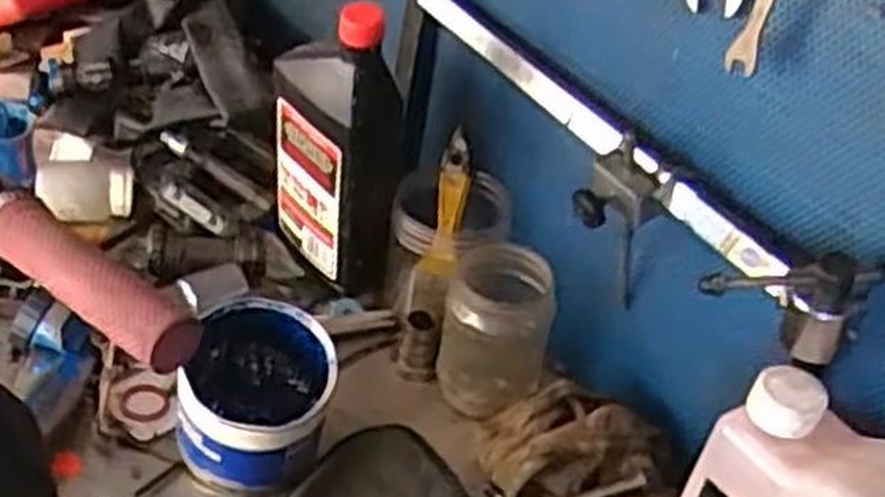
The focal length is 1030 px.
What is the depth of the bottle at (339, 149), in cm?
78.6
